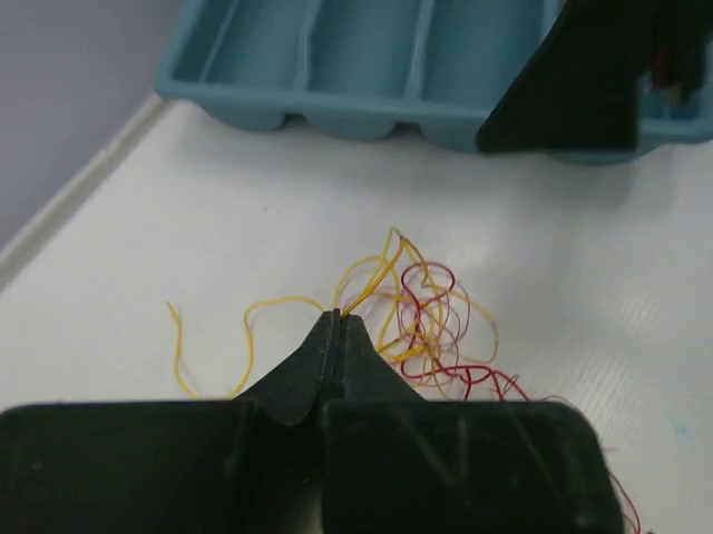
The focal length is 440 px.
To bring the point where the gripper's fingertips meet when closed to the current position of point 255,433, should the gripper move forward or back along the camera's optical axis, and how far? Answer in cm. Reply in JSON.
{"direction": "back", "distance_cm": 10.8}

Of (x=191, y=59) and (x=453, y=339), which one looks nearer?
(x=453, y=339)

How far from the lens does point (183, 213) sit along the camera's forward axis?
1.571 ft

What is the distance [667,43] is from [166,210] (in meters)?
0.458

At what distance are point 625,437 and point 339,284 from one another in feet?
0.902

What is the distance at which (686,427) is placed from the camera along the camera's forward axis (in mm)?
345

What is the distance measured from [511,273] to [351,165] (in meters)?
0.203

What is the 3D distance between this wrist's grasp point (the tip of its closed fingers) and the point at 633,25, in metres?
0.161

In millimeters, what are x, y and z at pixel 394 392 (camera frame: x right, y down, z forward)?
(7, 22, 81)

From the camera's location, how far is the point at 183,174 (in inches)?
19.63

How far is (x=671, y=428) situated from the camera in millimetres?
346

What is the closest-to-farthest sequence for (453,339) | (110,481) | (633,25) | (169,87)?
(110,481), (633,25), (453,339), (169,87)

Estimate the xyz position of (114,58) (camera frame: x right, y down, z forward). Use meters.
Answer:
(-0.279, -0.245, 0.490)

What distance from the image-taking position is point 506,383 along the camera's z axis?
37.3cm

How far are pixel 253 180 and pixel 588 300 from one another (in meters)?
0.361

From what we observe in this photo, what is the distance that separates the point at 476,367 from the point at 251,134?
0.358 meters

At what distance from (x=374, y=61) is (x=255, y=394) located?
50.2cm

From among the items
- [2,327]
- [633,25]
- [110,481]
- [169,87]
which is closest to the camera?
[110,481]

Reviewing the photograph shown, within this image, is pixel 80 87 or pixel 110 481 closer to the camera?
pixel 110 481

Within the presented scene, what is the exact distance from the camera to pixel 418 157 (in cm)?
46.9

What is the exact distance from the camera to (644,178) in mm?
428

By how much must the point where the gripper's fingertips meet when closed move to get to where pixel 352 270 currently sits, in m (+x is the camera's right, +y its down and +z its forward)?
(-0.001, -0.019, 0.279)

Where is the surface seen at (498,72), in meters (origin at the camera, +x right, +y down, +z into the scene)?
(0.152, -0.220, 0.474)

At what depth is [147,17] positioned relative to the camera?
0.499 metres

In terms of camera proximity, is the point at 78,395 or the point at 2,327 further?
the point at 2,327

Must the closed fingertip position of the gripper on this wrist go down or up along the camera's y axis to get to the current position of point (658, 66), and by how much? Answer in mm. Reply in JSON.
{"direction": "up", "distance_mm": 109}

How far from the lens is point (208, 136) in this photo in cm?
51.5
